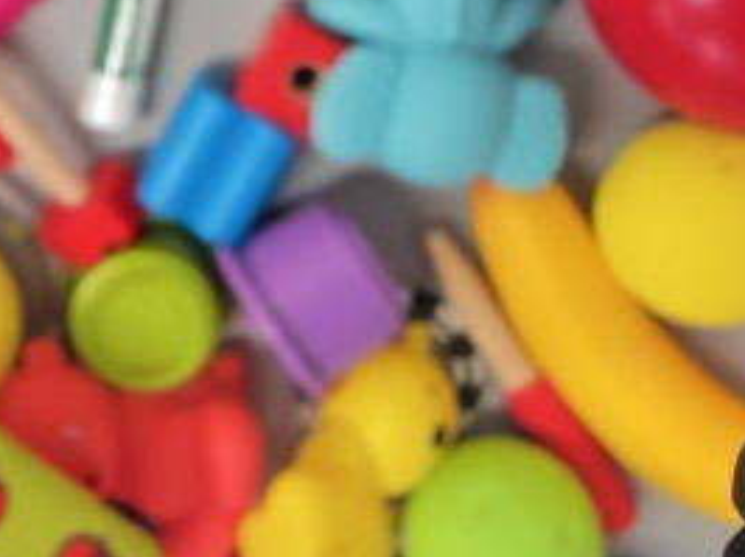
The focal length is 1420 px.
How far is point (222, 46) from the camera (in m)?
0.44
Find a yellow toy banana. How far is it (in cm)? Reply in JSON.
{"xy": [665, 418], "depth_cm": 43.2}
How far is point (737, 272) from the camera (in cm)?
40.3
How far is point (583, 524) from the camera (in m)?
0.43
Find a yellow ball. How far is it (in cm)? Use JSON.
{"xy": [704, 208], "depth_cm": 40.3}
